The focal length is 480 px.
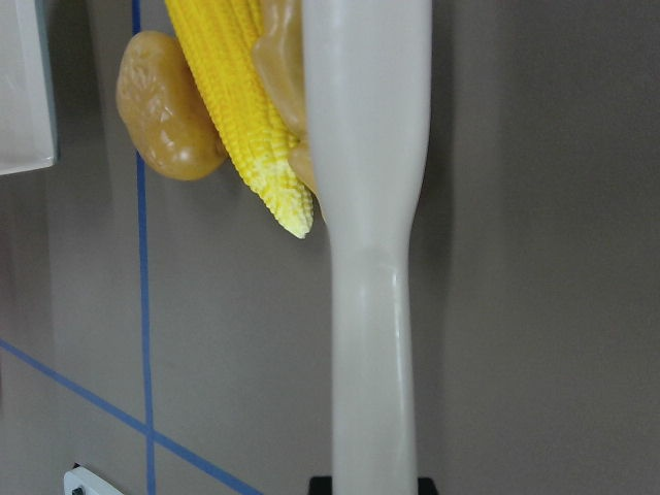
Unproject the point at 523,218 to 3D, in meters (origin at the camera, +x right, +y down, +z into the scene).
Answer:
(0.080, -0.012, 0.199)

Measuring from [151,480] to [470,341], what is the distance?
1.072 ft

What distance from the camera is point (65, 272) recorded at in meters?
0.45

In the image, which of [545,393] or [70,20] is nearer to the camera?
[545,393]

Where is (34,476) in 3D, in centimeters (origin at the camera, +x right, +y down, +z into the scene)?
(-35.6, 27.7, 56.8)

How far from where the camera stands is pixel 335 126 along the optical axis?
5.56 inches

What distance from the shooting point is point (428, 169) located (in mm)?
221

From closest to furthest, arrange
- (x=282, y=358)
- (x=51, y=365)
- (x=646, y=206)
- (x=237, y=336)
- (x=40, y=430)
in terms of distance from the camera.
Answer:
(x=646, y=206) < (x=282, y=358) < (x=237, y=336) < (x=51, y=365) < (x=40, y=430)

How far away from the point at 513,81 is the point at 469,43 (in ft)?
0.09

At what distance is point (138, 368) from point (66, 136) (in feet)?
0.69

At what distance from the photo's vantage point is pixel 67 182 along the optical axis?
0.43m

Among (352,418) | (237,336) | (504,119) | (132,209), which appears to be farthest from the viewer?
(132,209)

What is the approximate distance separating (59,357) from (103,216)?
0.605 ft

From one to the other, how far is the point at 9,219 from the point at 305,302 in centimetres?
41.5

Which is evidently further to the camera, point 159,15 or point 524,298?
point 159,15

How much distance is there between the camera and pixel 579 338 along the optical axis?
0.19 metres

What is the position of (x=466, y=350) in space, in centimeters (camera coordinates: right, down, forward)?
(6.3, 4.8, 22.1)

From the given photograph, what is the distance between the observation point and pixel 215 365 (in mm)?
335

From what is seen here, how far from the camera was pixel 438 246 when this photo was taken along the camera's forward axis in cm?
22.3

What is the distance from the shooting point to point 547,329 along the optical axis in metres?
0.20

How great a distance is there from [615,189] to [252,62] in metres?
0.16

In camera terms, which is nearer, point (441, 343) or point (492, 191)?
point (492, 191)

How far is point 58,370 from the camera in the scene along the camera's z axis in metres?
0.49
